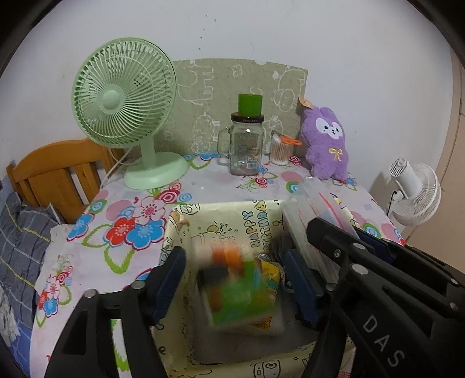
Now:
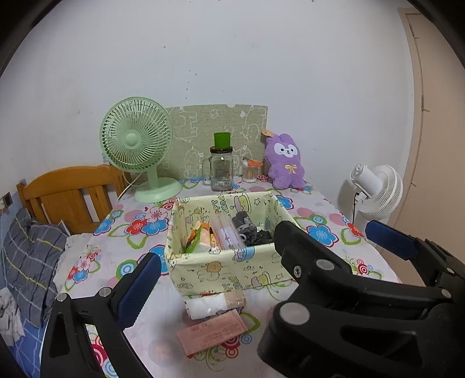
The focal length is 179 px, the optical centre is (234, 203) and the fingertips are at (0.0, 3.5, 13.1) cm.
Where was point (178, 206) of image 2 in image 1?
[179, 220]
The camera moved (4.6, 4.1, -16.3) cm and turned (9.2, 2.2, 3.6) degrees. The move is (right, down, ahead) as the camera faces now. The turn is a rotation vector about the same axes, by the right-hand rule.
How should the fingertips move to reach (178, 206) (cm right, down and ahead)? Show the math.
Match in image 1: (179, 220)
Lens distortion: small
Without the rotation = (179, 220) rotated by (-9.2, -2.2, -3.6) degrees = (172, 254)
Parallax in y = 254 − 206 = 48 px
Pixels from centre = 254 − 203 = 51 px
Depth = (focal length × move down − pixels from centre × move ahead) / parallax = (179 × 4.1 − 51 × (-16.3)) / 48 = (733.9 − (-831.3)) / 48 = 1565.2 / 48 = 32.6 cm
Right of the camera ≈ -10.5 cm
Down from the camera ≈ 0.5 cm
Offset = (right, down, depth) − fingertips = (-10.5, 0.5, 32.6) − (0.0, 3.5, 13.1) = (-10.5, -3.0, 19.5) cm
Between the fingers? no
